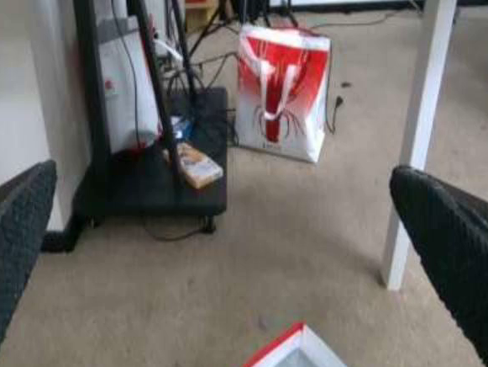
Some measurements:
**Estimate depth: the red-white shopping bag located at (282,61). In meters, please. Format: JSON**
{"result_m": 1.23}

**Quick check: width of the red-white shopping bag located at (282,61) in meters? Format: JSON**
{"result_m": 0.27}

